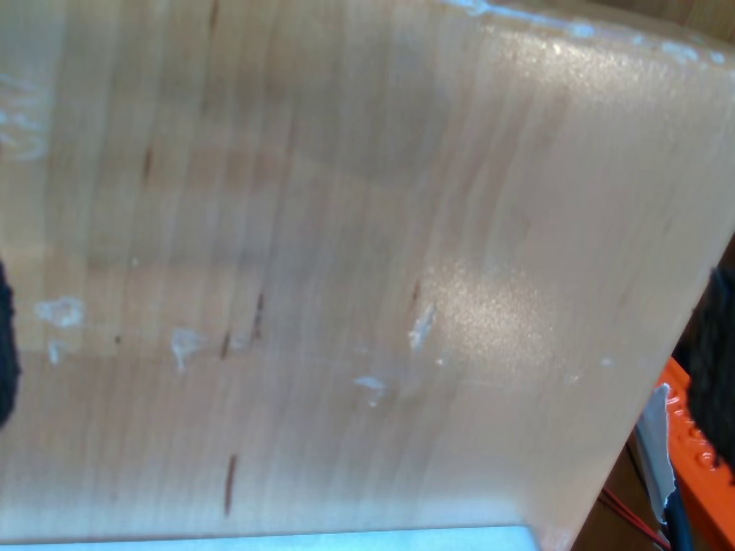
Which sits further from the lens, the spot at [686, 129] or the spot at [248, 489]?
That's the spot at [248, 489].
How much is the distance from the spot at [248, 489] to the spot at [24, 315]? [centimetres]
Estimated: 5.6cm.
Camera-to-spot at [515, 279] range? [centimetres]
13.0cm from the camera.
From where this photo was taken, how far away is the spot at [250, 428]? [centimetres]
13.5cm from the camera.
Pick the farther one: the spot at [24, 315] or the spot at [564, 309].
Farther: the spot at [564, 309]
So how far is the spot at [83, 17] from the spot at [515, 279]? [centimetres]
Close to 8.2cm.
